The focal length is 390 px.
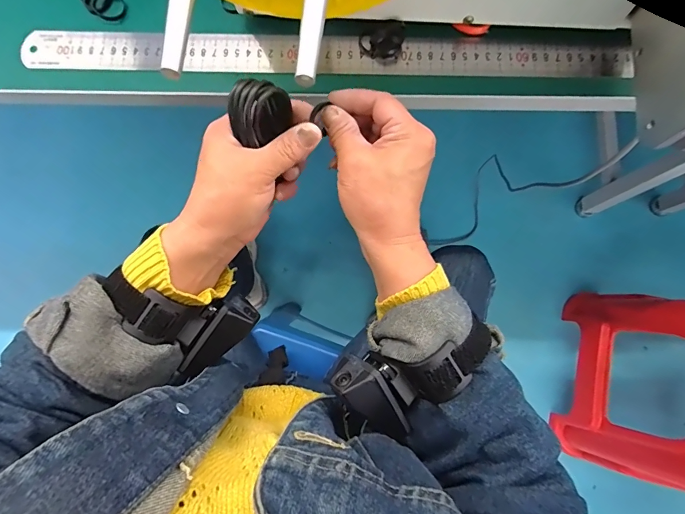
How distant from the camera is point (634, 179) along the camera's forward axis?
900 millimetres

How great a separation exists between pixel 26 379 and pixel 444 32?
0.412m

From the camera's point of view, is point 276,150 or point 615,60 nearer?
point 276,150

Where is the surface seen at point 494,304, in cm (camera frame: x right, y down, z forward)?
(46.4, 14.5, 118.6)

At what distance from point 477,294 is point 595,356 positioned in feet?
1.812

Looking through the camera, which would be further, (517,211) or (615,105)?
(517,211)

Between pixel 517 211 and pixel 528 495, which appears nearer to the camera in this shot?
pixel 528 495

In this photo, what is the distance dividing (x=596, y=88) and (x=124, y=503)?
1.385ft

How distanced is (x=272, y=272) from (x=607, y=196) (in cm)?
90.1

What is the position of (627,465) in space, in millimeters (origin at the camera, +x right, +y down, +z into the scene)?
(597, 436, 812)

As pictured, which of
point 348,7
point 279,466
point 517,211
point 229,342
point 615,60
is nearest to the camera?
point 279,466

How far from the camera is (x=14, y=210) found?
149.0 centimetres

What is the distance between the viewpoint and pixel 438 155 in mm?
1094

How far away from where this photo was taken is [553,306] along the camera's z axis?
1076mm

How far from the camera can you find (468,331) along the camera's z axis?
0.257m

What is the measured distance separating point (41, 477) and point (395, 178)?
0.698 ft

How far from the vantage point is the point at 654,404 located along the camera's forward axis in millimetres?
1040

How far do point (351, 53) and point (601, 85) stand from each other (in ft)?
0.703

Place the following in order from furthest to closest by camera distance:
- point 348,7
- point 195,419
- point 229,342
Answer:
point 229,342 > point 348,7 > point 195,419

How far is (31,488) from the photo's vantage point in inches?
5.16

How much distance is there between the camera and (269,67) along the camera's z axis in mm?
340

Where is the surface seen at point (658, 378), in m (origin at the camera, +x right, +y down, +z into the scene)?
(0.844, 0.324, 1.038)

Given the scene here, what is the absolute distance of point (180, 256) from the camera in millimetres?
252
